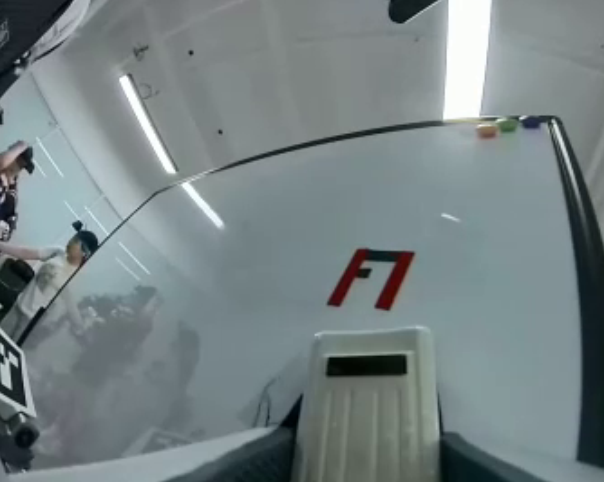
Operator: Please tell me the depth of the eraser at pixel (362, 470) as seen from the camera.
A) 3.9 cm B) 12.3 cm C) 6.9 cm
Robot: C
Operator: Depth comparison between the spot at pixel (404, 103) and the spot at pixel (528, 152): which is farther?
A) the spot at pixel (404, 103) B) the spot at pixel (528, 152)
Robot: A
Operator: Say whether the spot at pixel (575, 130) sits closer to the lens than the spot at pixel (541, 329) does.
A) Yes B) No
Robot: B
